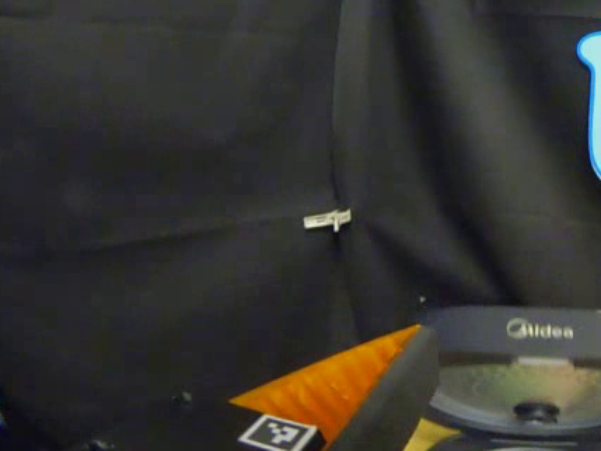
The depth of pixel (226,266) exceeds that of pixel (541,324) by 61.9 centimeters.
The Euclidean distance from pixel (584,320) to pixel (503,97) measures 57.4 centimeters.
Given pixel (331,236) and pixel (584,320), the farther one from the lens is pixel (331,236).
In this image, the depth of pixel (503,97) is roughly 66.8 centimeters.
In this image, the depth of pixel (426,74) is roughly 75.4 centimeters.
